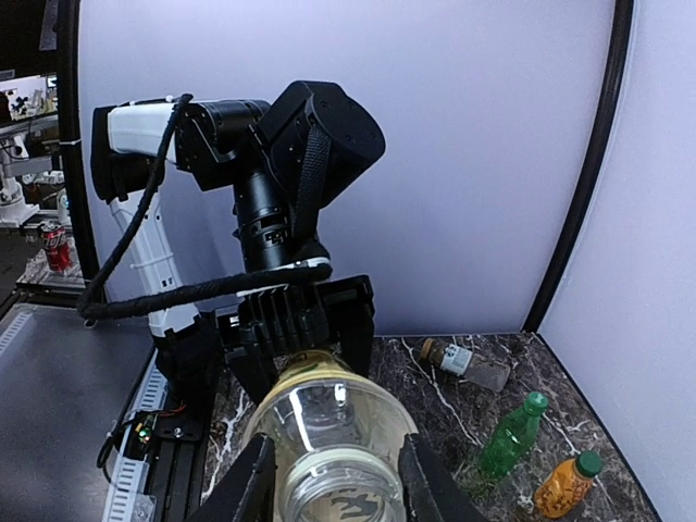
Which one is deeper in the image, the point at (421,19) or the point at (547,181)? The point at (547,181)
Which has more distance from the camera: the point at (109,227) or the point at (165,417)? The point at (109,227)
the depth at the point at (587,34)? 20.7 inches
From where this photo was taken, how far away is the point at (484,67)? 21.8 inches
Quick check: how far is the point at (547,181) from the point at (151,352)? 33.3 inches
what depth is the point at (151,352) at 24.1 inches
